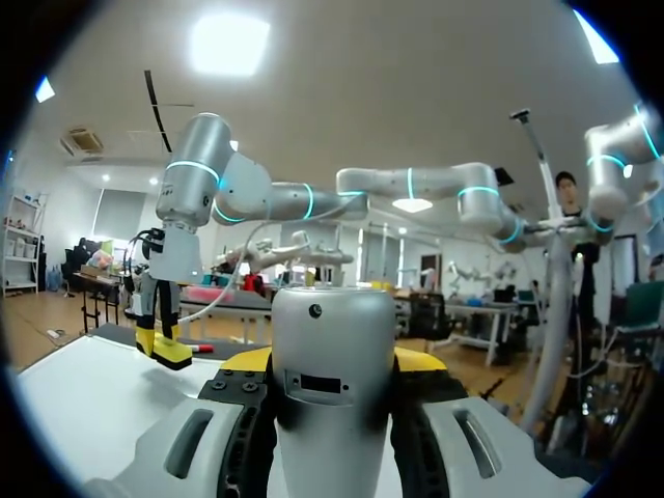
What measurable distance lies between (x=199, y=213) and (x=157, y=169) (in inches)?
165.98

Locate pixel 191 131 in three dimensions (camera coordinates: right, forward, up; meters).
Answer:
(-0.239, 0.258, 0.206)

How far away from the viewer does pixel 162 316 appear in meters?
0.269

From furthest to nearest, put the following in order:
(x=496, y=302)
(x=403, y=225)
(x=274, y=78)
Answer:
(x=403, y=225), (x=496, y=302), (x=274, y=78)

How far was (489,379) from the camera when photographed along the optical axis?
167.9cm

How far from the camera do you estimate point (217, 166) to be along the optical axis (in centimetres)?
29.3

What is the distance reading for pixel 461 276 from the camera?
343.5 centimetres

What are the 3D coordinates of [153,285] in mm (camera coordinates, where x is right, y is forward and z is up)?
(-269, 236, -43)

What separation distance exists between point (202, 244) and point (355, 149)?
3.584 m

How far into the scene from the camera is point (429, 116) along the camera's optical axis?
1783mm

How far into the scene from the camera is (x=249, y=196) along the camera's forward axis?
35.9 cm

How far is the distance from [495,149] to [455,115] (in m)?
0.798

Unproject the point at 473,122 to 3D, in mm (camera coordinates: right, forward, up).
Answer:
(1429, 1657, 1403)

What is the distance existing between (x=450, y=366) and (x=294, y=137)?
11.369 ft

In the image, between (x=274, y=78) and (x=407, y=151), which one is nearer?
(x=274, y=78)

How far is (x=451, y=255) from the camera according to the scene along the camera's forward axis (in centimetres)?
458.2

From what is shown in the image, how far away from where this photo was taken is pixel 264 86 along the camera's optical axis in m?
1.538

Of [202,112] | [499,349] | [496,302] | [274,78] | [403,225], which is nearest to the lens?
[274,78]

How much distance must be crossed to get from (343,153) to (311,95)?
1095 millimetres

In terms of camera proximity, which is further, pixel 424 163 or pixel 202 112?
pixel 424 163

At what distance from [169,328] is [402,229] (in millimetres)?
5013

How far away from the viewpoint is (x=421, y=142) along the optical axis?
88.63 inches

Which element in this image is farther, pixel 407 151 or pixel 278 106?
pixel 407 151
